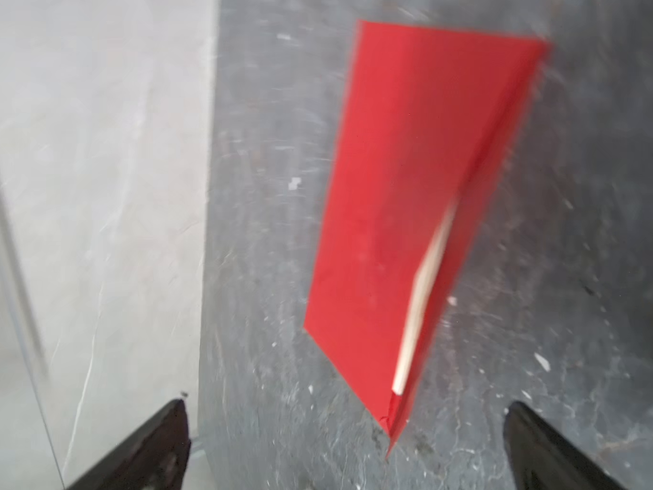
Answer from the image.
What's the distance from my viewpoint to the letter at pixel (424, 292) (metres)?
Roughly 0.176 metres

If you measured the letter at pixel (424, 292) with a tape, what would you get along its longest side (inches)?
Roughly 8.7 inches

